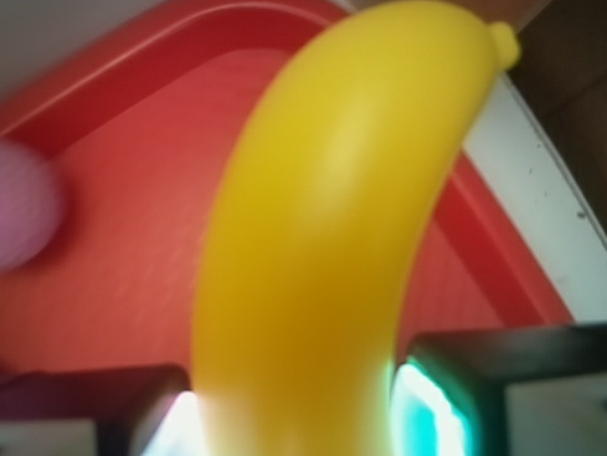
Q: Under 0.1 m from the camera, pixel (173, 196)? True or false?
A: False.
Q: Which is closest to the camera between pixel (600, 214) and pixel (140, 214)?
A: pixel (140, 214)
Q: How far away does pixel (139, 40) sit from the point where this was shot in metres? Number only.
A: 0.134
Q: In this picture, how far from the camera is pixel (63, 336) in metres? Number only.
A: 0.134
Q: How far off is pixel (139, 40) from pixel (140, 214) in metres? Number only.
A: 0.058
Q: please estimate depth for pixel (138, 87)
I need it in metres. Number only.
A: 0.143
